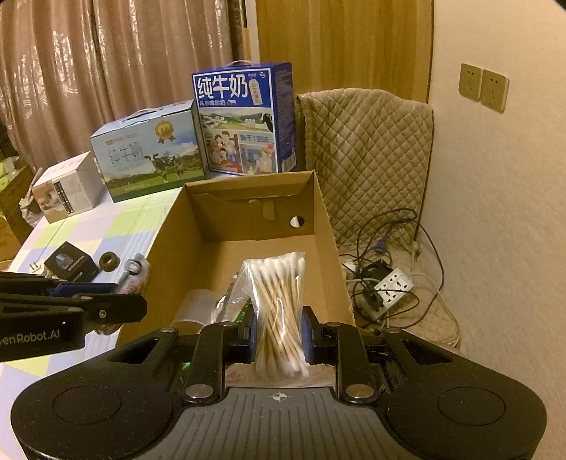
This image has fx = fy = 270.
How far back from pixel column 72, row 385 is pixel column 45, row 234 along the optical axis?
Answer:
20.6 inches
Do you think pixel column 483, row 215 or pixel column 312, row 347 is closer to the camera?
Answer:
pixel column 312, row 347
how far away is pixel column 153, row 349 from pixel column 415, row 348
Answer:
3.2 inches
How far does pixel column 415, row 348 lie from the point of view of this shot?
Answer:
2.9 inches
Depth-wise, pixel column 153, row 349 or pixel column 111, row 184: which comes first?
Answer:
pixel column 153, row 349
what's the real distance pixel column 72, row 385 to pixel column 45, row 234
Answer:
32.2 inches
